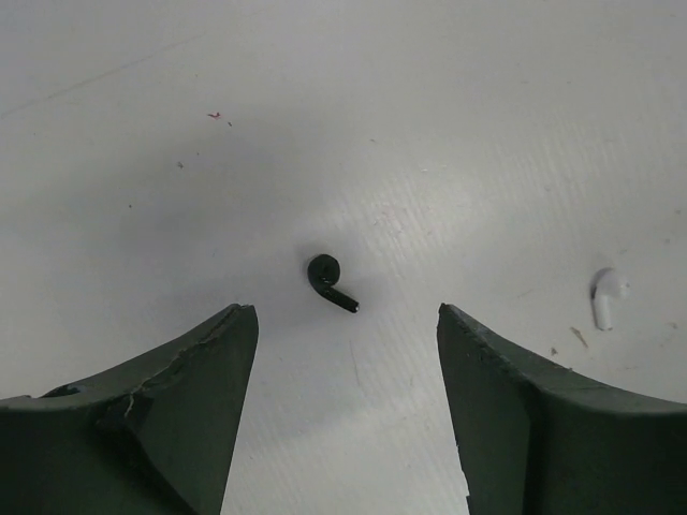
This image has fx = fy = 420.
**Question:** what depth is the white earbud at (607, 296) at
**Answer:** Relative to the camera, the white earbud at (607, 296) sits at a depth of 22.0 cm.

**Question:** what depth is the point at (249, 357) at
**Answer:** Relative to the camera, the point at (249, 357) sits at a depth of 14.3 cm.

**Question:** what depth is the black earbud at (329, 281) at
**Answer:** Relative to the camera, the black earbud at (329, 281) sits at a depth of 19.9 cm.

**Question:** what depth is the point at (319, 262) at
**Answer:** Relative to the camera, the point at (319, 262) sits at a depth of 19.9 cm.

**Question:** what depth is the point at (594, 296) at
**Answer:** Relative to the camera, the point at (594, 296) sits at a depth of 22.1 cm.

**Question:** what depth is the point at (88, 140) at
**Answer:** Relative to the camera, the point at (88, 140) sits at a depth of 18.6 cm.

**Question:** Give me the depth of the point at (549, 61).
**Answer:** Looking through the camera, the point at (549, 61) is about 20.8 cm away.

**Question:** Camera-wise, the point at (46, 28) or the point at (669, 24), which is closer?
**Answer:** Of the two, the point at (46, 28) and the point at (669, 24), the one nearest the camera is the point at (46, 28).

